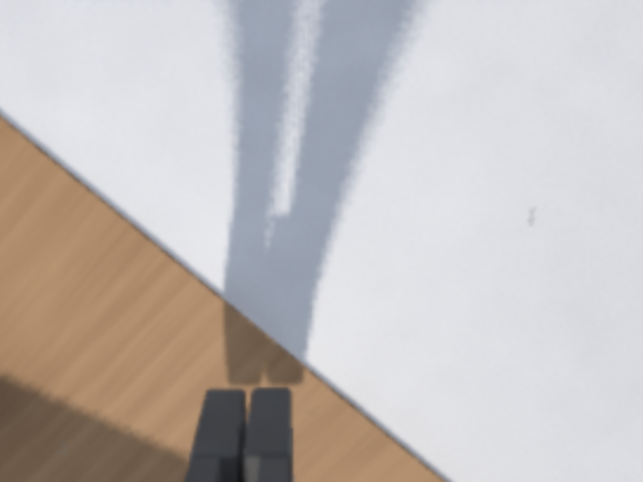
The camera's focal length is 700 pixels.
### is the point at 261,131 further away than 0.07 m from cam
Return a boolean.
true

### From the point at 197,357, how far is the point at 57,211?
approx. 0.039 m

### Using depth, how far is the point at 225,372 from the point at 79,60?
approx. 0.064 m

### what is distance between the point at 414,289 and the point at 261,131
approx. 0.042 m

### Estimate the distance from the camera to the point at 225,372.
approx. 0.139 m

